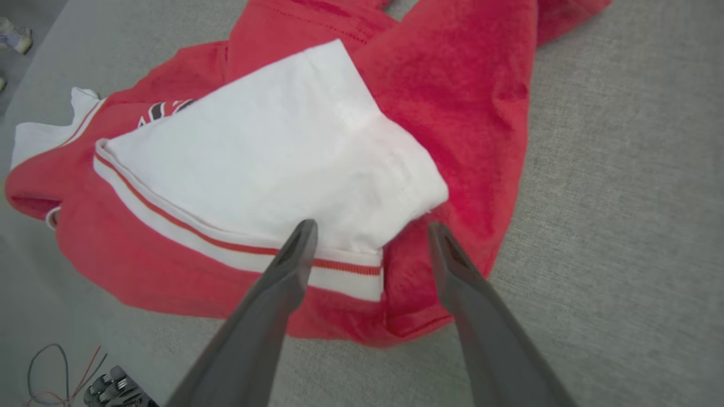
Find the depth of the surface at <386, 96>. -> About 12.2 cm.
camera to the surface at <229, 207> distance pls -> About 11.5 cm.
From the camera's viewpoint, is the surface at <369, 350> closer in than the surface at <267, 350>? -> No.
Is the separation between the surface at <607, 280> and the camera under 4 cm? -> No.
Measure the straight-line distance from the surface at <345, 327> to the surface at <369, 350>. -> About 2.8 cm.
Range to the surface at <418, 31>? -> About 10.6 cm.
